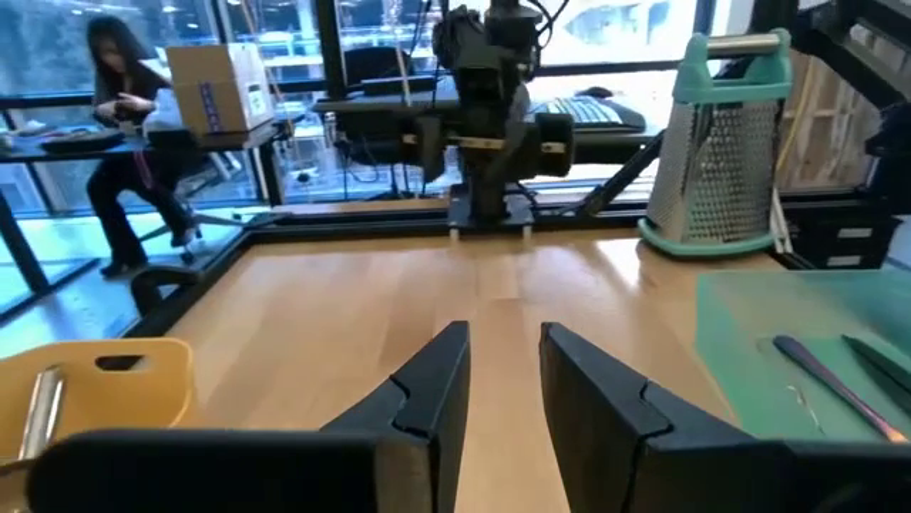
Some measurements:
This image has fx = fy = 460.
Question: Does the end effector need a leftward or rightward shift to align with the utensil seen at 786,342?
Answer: Relative to the end effector, the utensil seen at 786,342 falls on the right.

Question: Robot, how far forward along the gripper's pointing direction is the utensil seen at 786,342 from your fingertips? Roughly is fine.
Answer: The axial distance from the jaws to the utensil seen at 786,342 is 27 centimeters.

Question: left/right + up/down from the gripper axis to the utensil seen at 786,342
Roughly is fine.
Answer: To line the gripper up with the utensil seen at 786,342 in its own frame, it should move 29 centimeters to the right and 16 centimeters down.

